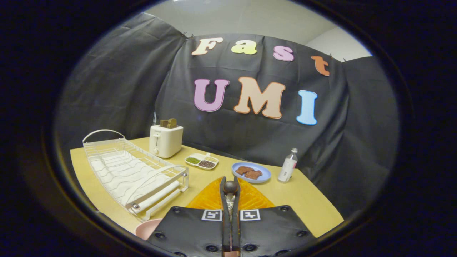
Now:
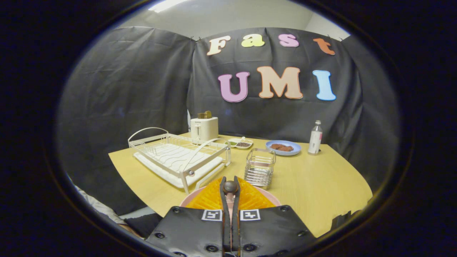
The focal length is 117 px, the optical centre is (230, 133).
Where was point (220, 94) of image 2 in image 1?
[192, 100]
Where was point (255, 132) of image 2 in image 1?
[222, 148]
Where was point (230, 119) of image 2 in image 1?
[198, 129]
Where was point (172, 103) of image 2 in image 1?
[140, 102]
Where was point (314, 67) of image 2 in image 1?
[302, 87]
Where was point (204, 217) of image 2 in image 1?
on the gripper
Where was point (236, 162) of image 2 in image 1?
[195, 187]
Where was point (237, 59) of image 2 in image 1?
[221, 64]
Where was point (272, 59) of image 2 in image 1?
[259, 71]
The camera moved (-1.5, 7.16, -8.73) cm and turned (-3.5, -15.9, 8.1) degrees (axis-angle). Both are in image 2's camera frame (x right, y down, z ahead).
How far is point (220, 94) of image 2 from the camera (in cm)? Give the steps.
In image 1: (192, 100)
Lens distortion: too large to triangulate
Depth ≈ 103.3 cm
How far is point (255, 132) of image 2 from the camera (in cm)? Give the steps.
In image 1: (222, 148)
Lens distortion: small
With the camera's turn undone = (222, 148) rotated by (3.5, 15.9, -8.1) degrees = (256, 140)
Parallax in y = 140 - 132 = 8 px, too small to triangulate
Depth ≈ 95.1 cm
